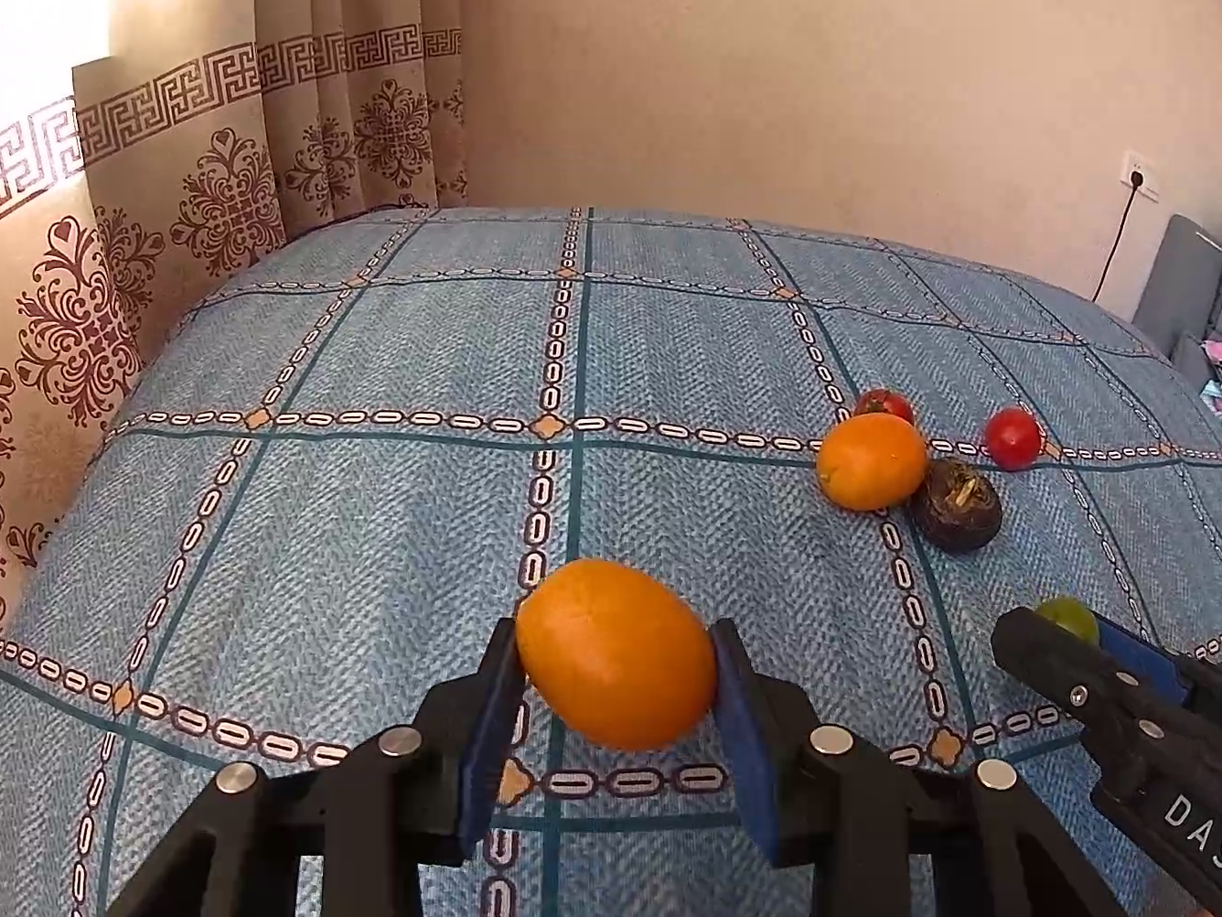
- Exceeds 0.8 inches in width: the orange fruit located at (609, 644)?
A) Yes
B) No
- A)
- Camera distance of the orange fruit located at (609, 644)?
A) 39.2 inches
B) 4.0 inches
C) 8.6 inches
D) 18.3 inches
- B)
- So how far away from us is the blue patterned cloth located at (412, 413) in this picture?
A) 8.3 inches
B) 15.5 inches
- A)
